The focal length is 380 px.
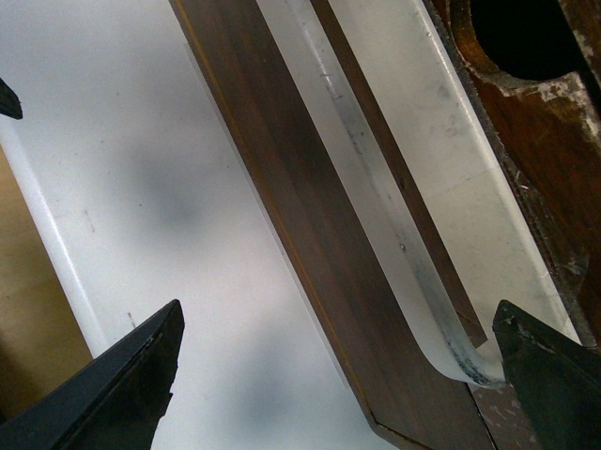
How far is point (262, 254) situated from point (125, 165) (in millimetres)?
103

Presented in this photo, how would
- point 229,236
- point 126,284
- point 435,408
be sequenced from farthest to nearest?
point 229,236, point 126,284, point 435,408

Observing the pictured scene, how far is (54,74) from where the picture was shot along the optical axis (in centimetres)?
22.6

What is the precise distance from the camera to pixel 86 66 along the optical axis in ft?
0.77

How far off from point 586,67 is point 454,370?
76 millimetres

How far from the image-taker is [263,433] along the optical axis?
231 millimetres

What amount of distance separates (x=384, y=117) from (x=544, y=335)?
71 mm

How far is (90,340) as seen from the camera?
0.21m

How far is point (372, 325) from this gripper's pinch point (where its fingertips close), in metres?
0.11

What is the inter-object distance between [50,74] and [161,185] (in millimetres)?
93

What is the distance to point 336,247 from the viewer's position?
7.74 inches

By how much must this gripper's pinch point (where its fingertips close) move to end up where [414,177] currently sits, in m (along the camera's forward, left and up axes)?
(0.014, -0.027, 0.038)

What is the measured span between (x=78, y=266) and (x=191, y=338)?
0.08 meters

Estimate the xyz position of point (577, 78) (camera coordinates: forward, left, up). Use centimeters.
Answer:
(8.0, -6.0, 3.3)

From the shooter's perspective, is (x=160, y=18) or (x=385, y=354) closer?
(x=385, y=354)

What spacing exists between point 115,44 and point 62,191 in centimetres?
10.5

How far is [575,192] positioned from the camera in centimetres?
8.8

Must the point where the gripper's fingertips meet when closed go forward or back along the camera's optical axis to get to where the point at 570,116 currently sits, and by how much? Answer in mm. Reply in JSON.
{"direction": "back", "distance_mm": 17}

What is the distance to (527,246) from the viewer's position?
3.90 inches

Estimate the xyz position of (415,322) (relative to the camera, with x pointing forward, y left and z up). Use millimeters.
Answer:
(100, -31, -25)

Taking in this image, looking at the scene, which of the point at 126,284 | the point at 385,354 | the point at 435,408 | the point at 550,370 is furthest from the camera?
the point at 126,284

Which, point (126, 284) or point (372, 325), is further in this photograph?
point (126, 284)

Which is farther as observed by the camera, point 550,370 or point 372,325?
point 372,325

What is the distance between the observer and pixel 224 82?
236 mm

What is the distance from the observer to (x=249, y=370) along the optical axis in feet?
0.77

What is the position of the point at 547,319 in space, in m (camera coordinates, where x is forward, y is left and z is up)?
(0.101, -0.067, -0.025)

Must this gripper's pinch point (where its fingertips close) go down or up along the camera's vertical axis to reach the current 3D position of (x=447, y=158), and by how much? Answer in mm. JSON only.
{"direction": "up", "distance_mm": 43}
